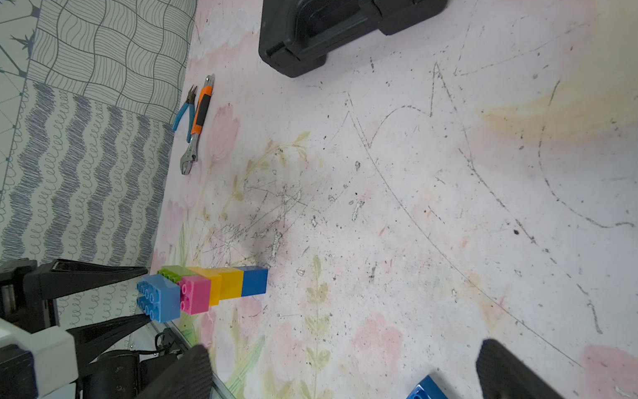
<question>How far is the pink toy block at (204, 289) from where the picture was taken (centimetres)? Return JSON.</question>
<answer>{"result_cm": 31.5}</answer>
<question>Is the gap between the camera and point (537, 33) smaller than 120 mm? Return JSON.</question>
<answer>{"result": false}</answer>
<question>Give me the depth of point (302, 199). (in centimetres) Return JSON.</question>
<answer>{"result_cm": 37.3}</answer>
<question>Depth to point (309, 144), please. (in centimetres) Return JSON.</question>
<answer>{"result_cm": 37.6}</answer>
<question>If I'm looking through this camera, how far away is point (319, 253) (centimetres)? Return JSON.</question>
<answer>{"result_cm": 34.1}</answer>
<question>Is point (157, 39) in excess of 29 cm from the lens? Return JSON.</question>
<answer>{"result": true}</answer>
